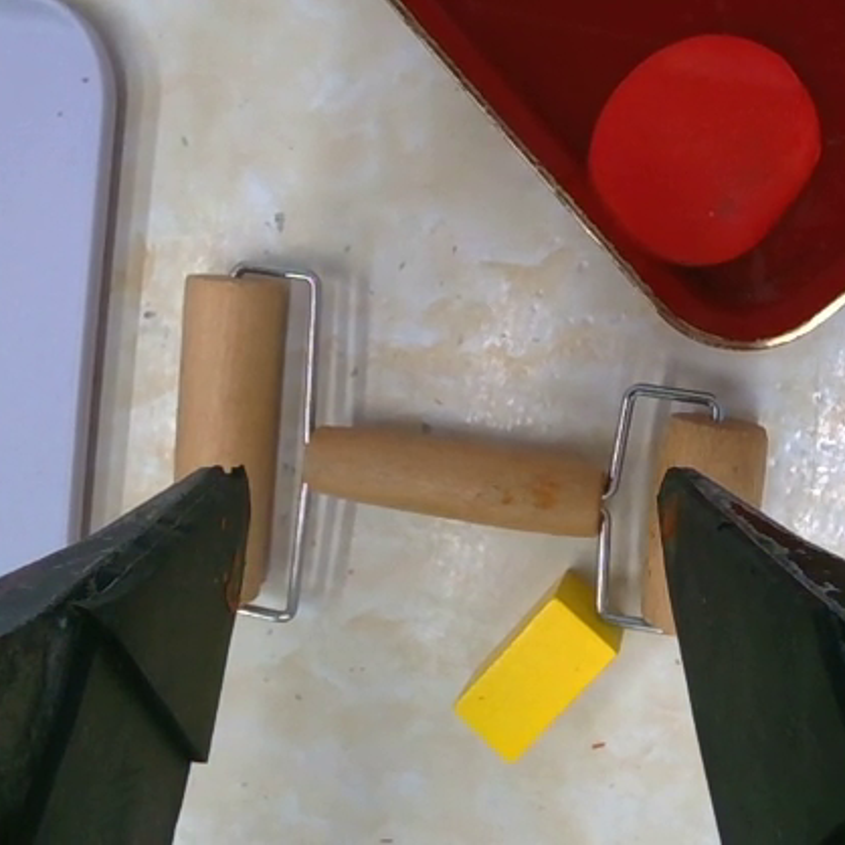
Would it be wrong to deny that the roller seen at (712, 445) is to the right of the yellow block seen at (556, 651), from the camera's perspective?
yes

If a tracker's offset is estimated x minus true x (rightward positive), and it put the estimate on the roller when the truth was the yellow block seen at (556, 651), is the offset positive or negative?
positive

